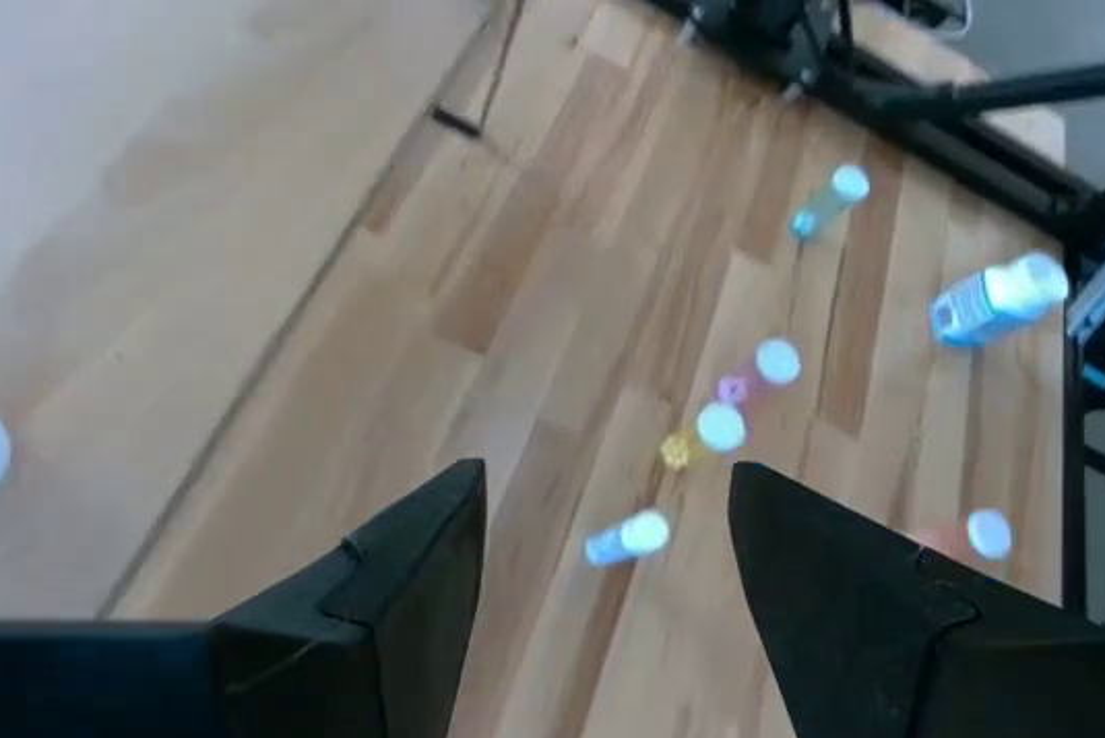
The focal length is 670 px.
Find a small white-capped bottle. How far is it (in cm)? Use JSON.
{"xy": [1006, 296], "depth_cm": 48.1}
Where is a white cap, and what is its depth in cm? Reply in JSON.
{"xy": [990, 528], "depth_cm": 40.0}
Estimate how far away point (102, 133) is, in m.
0.234
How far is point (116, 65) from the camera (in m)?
0.244
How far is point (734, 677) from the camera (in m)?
0.384
